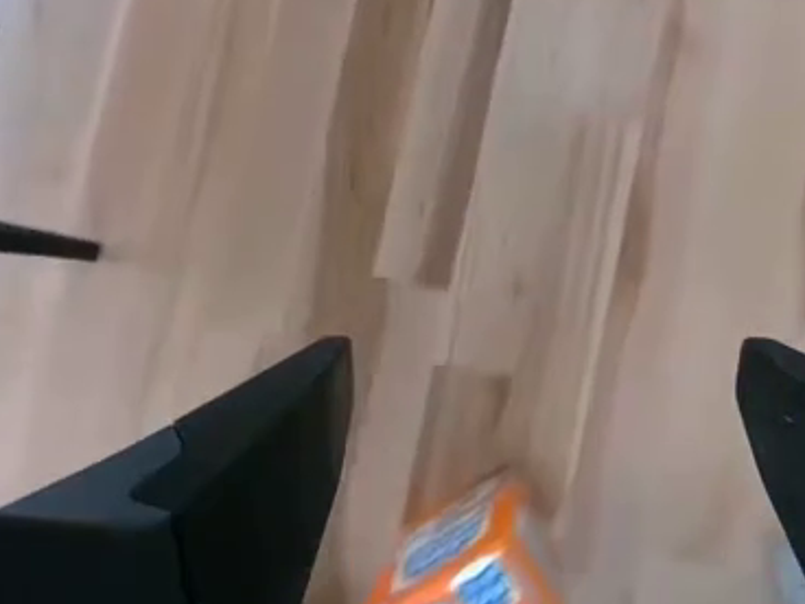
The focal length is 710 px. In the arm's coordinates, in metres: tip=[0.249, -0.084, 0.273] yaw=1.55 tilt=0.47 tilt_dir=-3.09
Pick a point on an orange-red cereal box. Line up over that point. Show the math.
Orange-red cereal box: pixel (467, 583)
Spot straight below the gripper: (532, 346)
Error right in the picture ≈ -0.027 m
Error up in the picture ≈ -0.087 m
Picture right, in the arm's axes = (cos(yaw), sin(yaw)) = (cos(1.55), sin(1.55)) = (0.021, 1.000)
Picture up, in the arm's axes = (-sin(yaw), cos(yaw)) = (-1.000, 0.021)
Move = error right × picture right + error up × picture up = -0.027 × (0.021, 1.000) + (-0.087) × (-1.000, 0.021) = (0.086, -0.029) m
Goal = tip + move = (0.249, -0.084) + (0.086, -0.029) = (0.335, -0.113) m
Distance to move = √(0.086² + (-0.029)²) = 0.091 m
Lined up before the move (within 0.02 m)? 0.091 ≥ 0.02, so no
